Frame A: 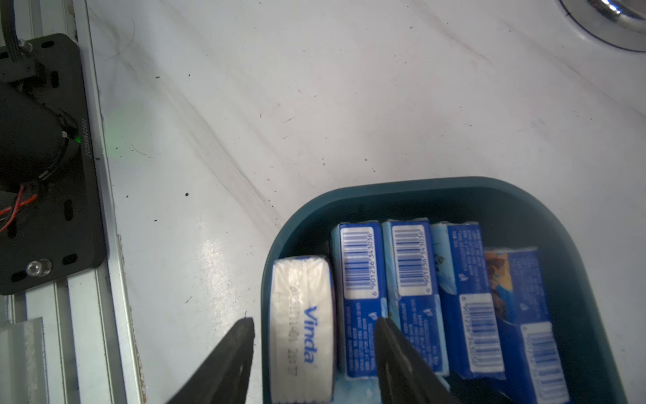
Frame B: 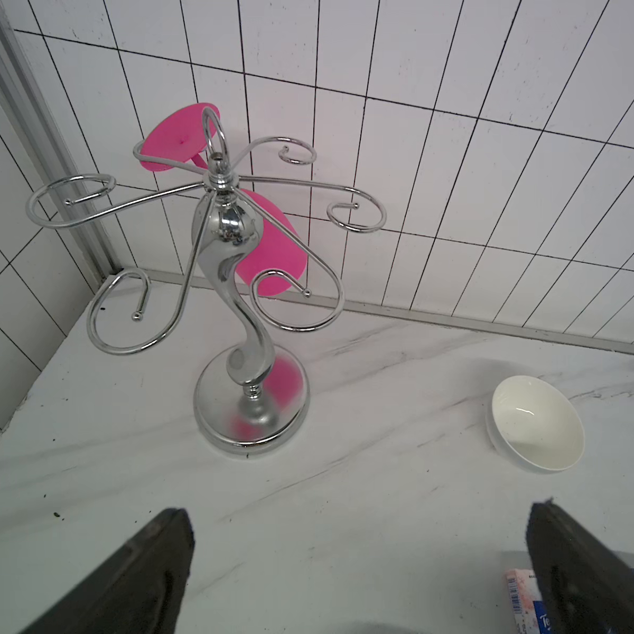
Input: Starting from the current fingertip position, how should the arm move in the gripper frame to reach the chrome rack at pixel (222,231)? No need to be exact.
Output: 9 cm left, 2 cm up and 20 cm forward.
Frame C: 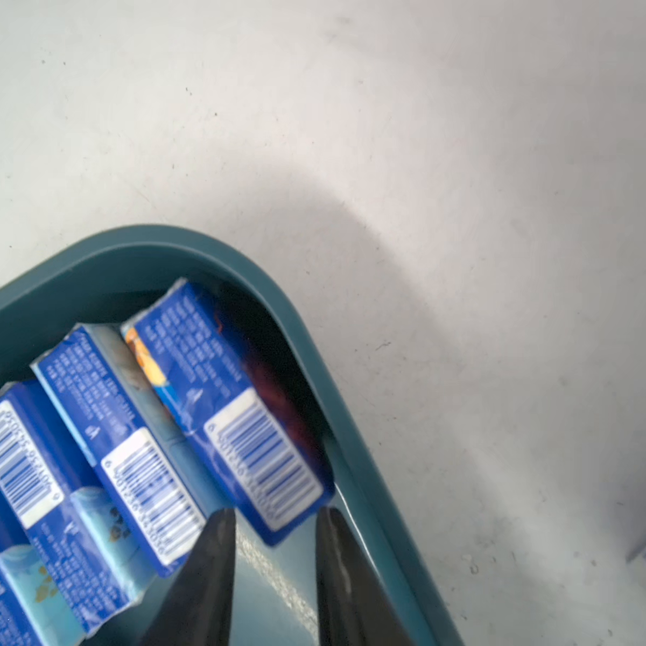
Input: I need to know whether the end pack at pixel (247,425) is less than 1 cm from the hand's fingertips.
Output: No.
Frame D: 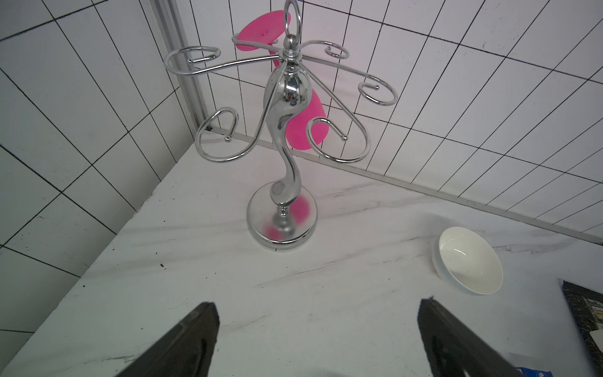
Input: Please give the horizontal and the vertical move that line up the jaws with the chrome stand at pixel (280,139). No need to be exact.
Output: 4 cm left and 2 cm up.
